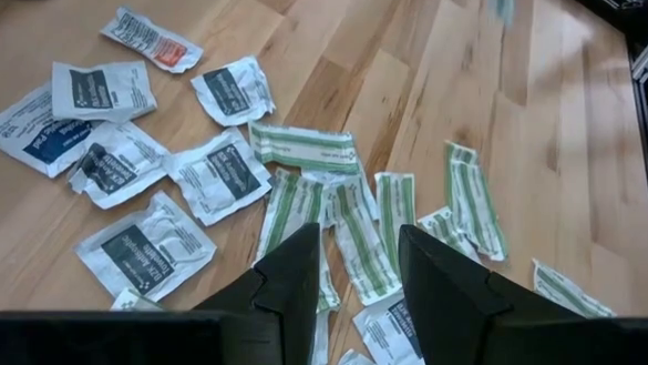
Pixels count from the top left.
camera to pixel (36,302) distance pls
Close to 17.7 cm.
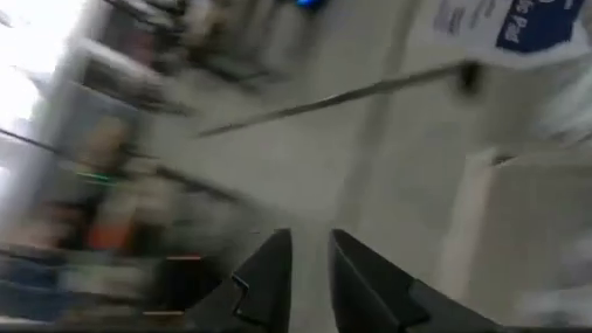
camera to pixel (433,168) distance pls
Close to 168.5 cm.
